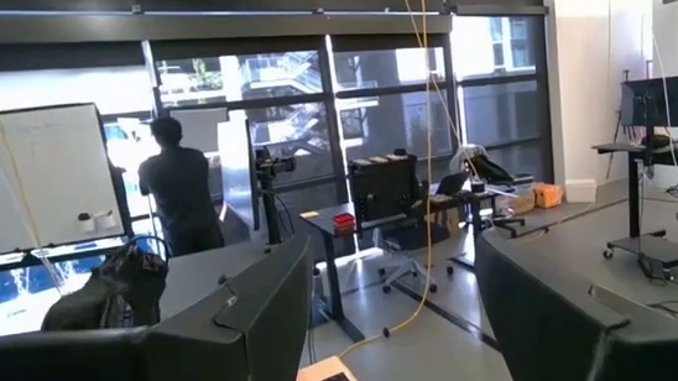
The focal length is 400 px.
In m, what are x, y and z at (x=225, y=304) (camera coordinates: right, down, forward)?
(-0.018, 0.019, 0.068)

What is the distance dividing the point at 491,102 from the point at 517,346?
521.0 centimetres

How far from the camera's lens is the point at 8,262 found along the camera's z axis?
2.850 meters

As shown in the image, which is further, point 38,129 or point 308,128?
point 308,128

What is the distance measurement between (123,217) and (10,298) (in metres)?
1.032

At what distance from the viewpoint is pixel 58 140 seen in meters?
2.761

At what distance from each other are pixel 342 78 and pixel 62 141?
2494mm

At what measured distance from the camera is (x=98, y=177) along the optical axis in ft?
9.285

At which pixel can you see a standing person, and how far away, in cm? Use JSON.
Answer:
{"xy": [183, 193], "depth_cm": 289.5}

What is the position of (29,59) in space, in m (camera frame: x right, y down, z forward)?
(-2.390, -1.012, 3.223)

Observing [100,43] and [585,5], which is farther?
[585,5]

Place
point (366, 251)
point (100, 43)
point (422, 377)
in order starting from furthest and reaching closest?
point (366, 251)
point (100, 43)
point (422, 377)

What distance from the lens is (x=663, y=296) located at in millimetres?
2617

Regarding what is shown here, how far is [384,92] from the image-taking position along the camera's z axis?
436.2cm

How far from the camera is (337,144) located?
423.8 cm

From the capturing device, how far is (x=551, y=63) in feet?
15.877

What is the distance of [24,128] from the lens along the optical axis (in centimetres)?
272.0

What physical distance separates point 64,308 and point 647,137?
344.8cm
